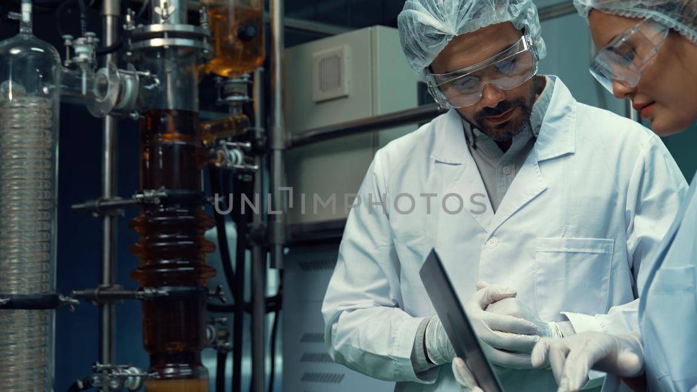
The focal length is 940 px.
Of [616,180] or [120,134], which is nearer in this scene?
[616,180]

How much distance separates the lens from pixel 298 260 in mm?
2120

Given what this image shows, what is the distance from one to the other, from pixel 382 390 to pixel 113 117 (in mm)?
778

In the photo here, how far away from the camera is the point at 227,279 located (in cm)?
204

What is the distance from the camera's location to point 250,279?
2142 mm

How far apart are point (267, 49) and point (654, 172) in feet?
4.09

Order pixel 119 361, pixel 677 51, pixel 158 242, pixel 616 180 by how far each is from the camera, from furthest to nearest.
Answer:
pixel 119 361
pixel 158 242
pixel 616 180
pixel 677 51

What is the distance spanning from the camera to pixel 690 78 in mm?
951

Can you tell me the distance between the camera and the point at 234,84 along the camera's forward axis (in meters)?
1.97

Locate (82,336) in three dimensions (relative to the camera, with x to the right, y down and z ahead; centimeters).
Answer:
(-60, 32, 214)

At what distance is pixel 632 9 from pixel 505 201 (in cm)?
49

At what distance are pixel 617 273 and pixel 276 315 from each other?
3.45ft

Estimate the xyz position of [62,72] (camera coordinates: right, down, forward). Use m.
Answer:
(-0.51, -0.22, 1.68)

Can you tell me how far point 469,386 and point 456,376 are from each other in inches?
2.1

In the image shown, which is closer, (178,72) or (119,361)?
(178,72)

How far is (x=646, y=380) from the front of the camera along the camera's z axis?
1.05 metres

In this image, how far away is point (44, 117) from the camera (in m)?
1.62

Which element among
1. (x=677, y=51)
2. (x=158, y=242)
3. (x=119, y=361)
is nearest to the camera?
(x=677, y=51)

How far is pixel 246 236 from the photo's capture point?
209 cm

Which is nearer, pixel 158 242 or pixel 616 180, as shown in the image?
pixel 616 180

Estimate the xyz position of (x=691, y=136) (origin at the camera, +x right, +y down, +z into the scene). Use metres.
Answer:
(0.95, -0.16, 2.61)

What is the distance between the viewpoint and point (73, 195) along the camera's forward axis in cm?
215

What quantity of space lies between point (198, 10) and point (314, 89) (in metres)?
0.31
